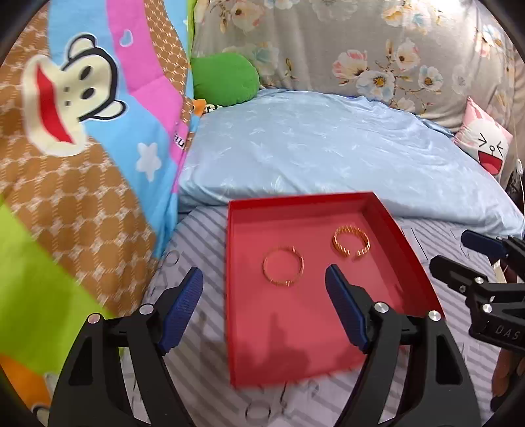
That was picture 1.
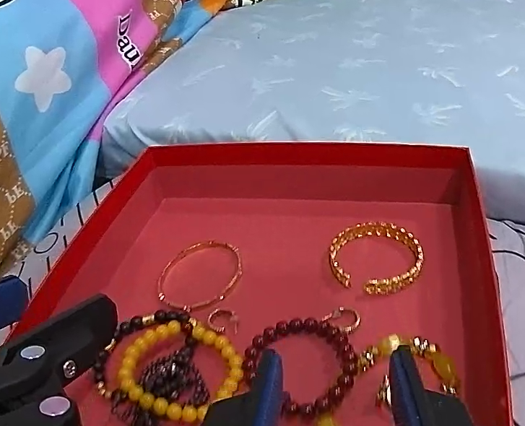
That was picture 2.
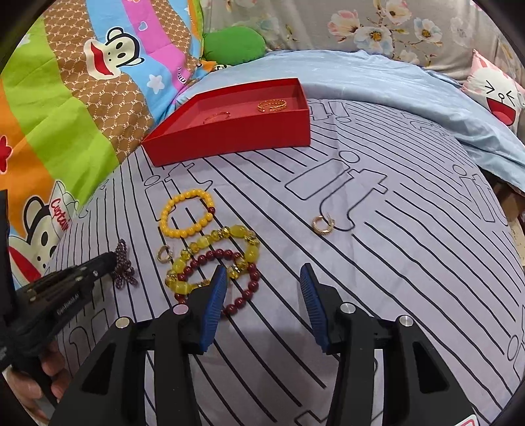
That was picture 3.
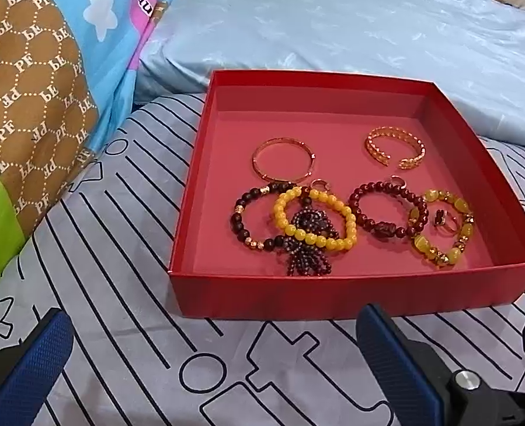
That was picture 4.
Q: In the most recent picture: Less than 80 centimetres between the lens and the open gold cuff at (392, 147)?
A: Yes
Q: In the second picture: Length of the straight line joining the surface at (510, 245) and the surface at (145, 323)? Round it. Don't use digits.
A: Twenty-four centimetres
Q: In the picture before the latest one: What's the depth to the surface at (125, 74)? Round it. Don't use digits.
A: Thirty-one centimetres
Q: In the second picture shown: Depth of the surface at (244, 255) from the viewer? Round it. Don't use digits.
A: Thirty centimetres
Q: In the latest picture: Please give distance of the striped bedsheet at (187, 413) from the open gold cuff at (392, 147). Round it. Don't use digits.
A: Twenty-nine centimetres
